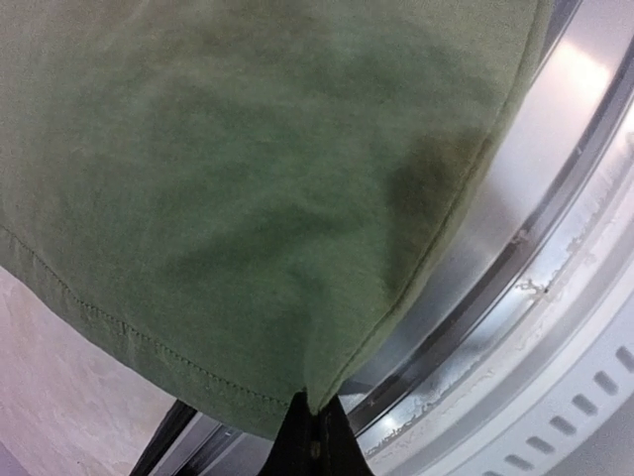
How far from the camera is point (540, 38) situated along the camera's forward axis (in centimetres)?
6.4

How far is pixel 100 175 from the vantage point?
101 mm

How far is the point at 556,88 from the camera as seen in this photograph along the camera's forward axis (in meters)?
0.069

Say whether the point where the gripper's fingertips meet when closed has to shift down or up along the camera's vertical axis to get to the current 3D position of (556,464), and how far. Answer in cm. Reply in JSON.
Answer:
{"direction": "down", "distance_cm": 3.9}

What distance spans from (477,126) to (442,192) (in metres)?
0.019

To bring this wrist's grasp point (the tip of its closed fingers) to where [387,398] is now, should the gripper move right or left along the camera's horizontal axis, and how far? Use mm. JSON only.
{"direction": "right", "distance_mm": 23}

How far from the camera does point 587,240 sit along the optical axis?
0.074 metres

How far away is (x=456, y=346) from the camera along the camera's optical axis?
8.8 centimetres

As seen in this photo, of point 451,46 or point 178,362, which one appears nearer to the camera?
point 451,46

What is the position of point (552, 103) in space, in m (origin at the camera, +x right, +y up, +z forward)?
(0.064, 0.035, 0.071)

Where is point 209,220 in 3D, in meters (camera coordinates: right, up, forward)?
(-0.030, 0.004, 0.094)

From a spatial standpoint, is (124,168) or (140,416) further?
(140,416)

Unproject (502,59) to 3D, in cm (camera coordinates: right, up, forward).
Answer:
(4.7, 4.3, 6.7)

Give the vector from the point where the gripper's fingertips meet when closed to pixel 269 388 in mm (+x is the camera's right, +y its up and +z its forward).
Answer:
(-15, 3, 8)

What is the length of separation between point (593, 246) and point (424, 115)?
0.063m

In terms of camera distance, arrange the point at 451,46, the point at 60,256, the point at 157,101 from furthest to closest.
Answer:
the point at 60,256 → the point at 157,101 → the point at 451,46

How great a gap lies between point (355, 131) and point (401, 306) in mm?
47

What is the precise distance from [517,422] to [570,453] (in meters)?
0.038

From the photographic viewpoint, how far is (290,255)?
0.299 ft

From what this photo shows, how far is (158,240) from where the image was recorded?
99 mm

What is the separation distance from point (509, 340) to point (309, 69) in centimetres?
9.4

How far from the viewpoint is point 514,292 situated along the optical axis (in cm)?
8.2

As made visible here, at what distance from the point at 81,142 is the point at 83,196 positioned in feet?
0.067

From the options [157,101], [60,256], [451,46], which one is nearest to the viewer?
[451,46]

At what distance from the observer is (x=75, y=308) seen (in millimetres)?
115

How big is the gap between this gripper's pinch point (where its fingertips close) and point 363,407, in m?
0.017

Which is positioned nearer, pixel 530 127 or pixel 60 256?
pixel 530 127
